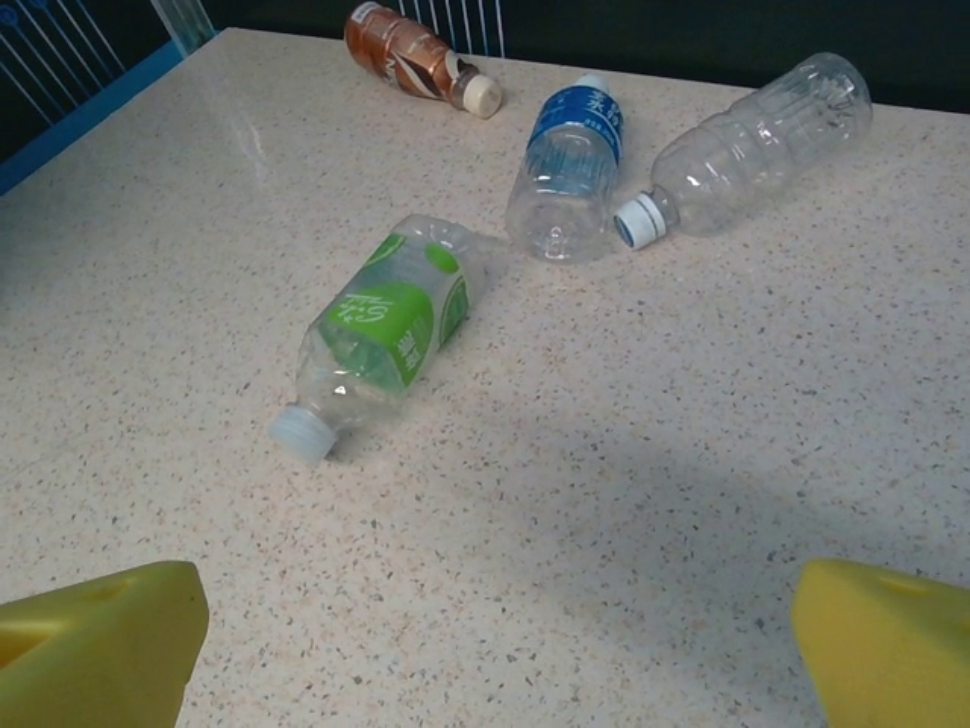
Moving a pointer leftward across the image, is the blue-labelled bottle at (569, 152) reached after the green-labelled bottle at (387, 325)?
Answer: no
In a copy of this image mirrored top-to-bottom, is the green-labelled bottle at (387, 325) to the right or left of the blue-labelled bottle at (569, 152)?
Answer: left
